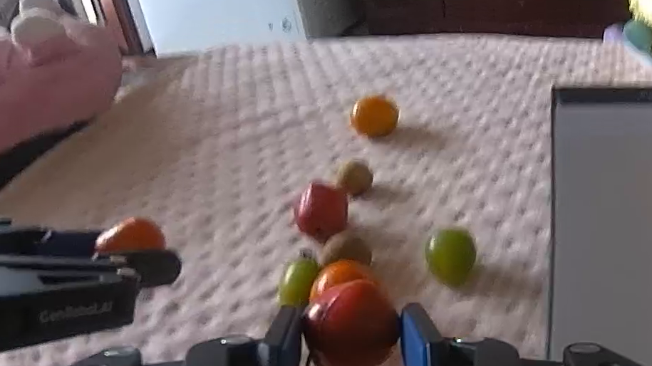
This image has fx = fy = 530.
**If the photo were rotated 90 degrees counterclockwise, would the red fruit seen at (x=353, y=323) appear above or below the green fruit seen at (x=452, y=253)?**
Below

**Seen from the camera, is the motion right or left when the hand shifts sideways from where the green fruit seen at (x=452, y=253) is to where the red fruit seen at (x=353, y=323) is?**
Left

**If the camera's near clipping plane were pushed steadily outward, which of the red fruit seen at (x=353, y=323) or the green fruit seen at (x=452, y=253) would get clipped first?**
The red fruit

